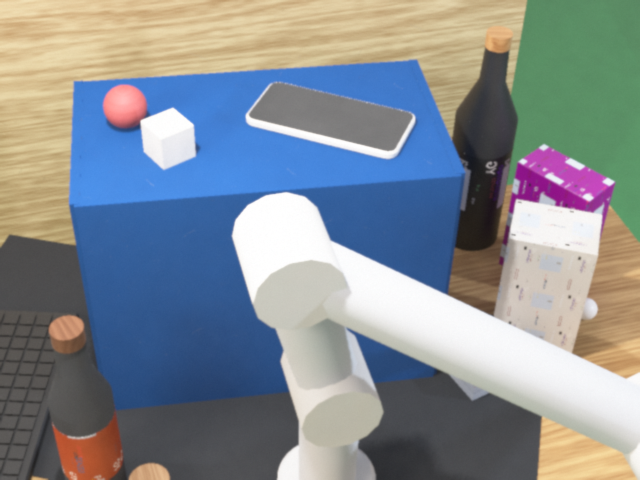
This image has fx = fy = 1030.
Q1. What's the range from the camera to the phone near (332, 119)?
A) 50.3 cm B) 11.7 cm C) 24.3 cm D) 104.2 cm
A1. D) 104.2 cm

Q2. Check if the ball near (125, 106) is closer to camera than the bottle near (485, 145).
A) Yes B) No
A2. A) Yes

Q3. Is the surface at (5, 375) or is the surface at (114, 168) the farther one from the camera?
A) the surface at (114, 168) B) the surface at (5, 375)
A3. B) the surface at (5, 375)

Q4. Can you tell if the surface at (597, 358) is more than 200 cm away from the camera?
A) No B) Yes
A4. A) No

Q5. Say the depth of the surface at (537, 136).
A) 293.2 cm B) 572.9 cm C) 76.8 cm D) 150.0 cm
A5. A) 293.2 cm

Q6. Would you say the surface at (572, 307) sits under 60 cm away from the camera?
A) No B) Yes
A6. A) No

